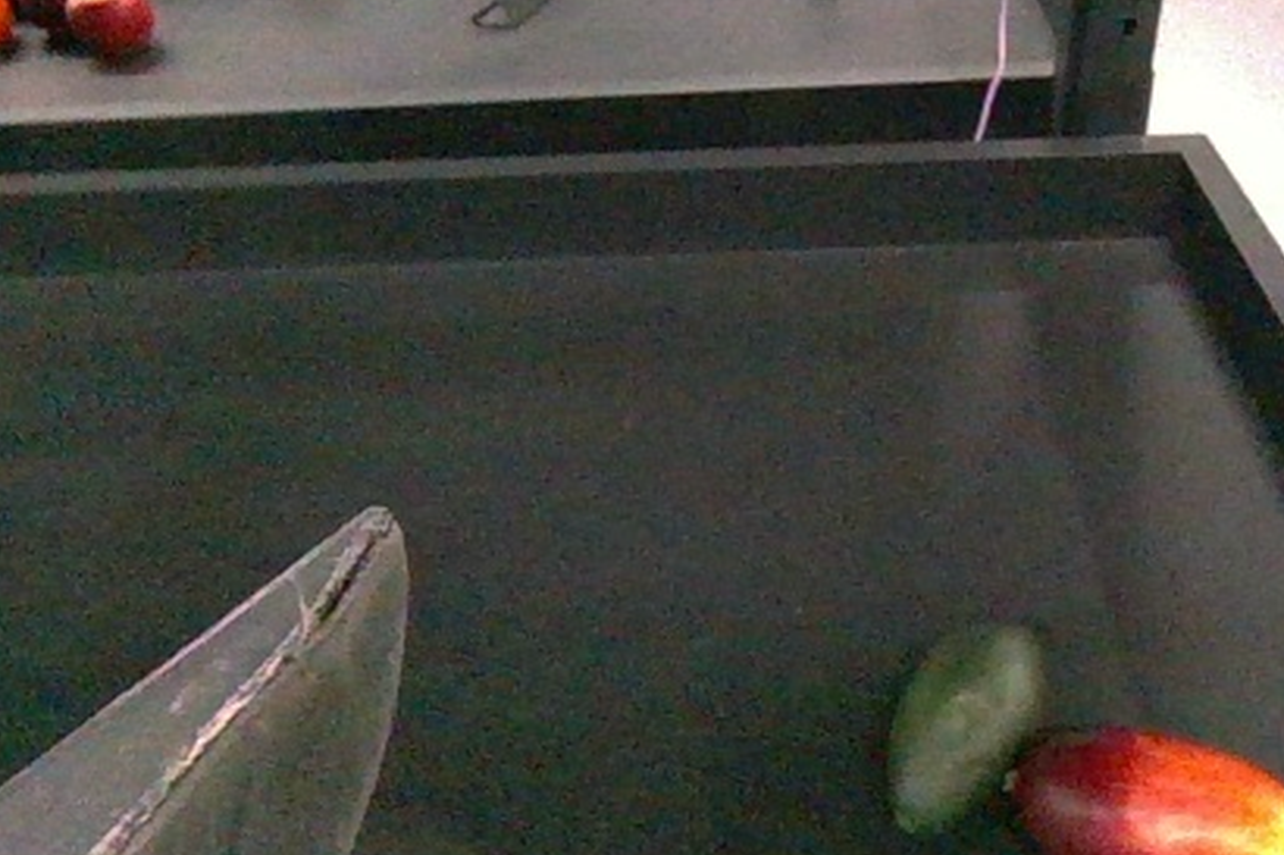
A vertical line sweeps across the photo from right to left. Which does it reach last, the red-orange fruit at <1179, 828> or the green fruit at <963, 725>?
the green fruit
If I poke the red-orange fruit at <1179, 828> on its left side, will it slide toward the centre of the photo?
no
